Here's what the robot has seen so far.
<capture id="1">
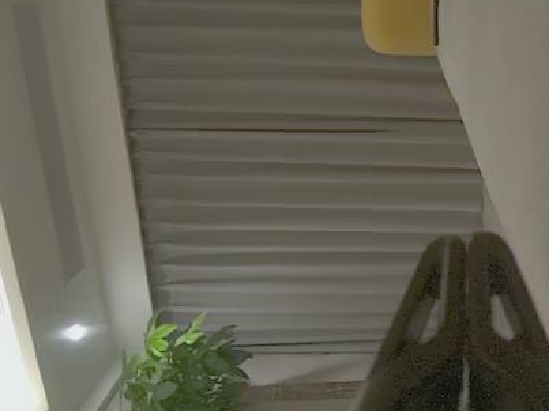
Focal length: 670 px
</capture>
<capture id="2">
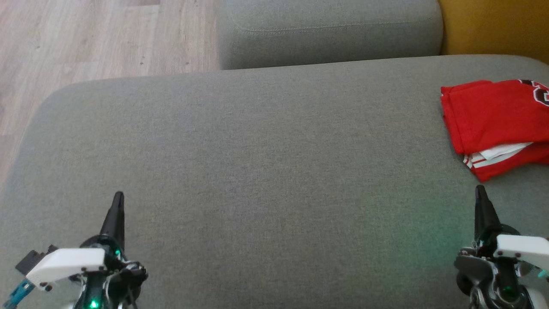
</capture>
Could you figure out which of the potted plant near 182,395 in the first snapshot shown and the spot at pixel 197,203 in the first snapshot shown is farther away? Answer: spot at pixel 197,203 in the first snapshot shown
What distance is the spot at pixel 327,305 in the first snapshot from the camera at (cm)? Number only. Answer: 440
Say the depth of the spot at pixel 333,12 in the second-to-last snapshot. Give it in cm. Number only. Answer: 381
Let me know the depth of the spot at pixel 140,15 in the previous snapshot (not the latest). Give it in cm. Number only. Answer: 403
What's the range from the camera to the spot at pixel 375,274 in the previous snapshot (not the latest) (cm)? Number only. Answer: 428
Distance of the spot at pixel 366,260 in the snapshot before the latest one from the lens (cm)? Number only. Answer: 426
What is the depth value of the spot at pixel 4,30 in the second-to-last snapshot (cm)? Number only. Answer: 365
